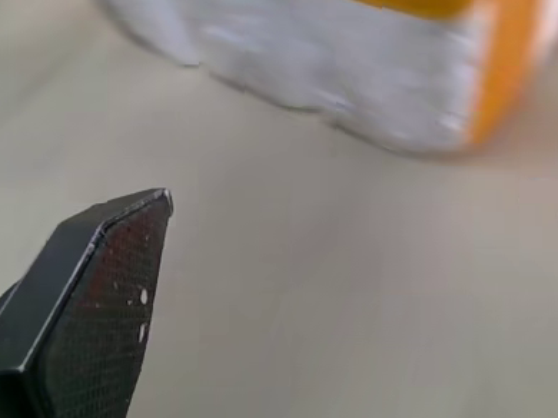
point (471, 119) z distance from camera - 21 centimeters
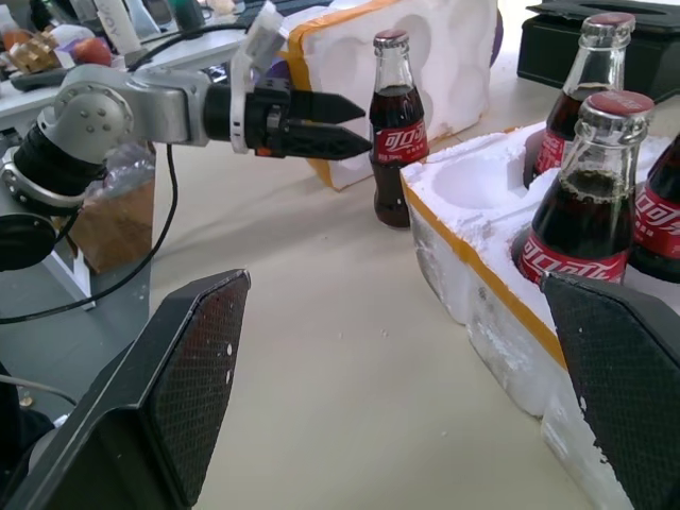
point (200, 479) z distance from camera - 7 centimeters
